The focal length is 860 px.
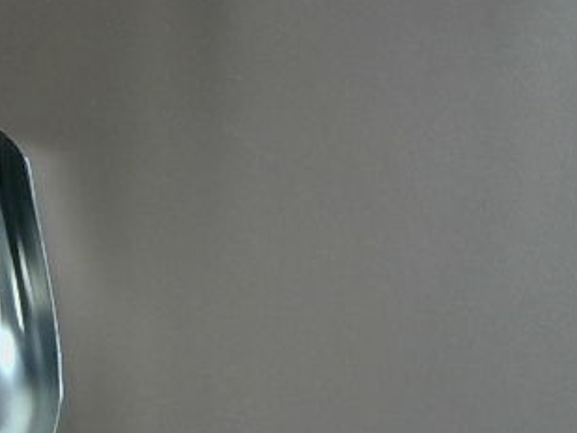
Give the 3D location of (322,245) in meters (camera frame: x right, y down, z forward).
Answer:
(0.013, 0.011, 0.342)

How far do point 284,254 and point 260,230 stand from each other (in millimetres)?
14

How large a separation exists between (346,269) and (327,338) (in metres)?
0.028

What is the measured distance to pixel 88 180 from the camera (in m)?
0.332

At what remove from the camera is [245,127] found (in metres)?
0.334

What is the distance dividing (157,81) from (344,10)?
77 mm

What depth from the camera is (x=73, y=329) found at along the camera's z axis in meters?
0.339

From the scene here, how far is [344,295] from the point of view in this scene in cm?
34.4

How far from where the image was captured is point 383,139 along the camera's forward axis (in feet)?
1.112

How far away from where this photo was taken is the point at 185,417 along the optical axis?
0.345 metres

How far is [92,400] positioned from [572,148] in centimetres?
21.3

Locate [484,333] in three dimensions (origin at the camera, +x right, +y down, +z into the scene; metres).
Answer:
(0.077, 0.046, 0.350)

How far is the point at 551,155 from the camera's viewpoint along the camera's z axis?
0.344 metres

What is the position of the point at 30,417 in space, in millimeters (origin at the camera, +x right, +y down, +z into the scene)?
(-93, 73, 311)

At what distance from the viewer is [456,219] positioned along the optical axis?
0.344 metres

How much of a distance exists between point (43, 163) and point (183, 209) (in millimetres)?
58

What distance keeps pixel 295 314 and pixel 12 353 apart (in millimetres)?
109

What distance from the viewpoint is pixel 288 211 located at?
33.9 cm
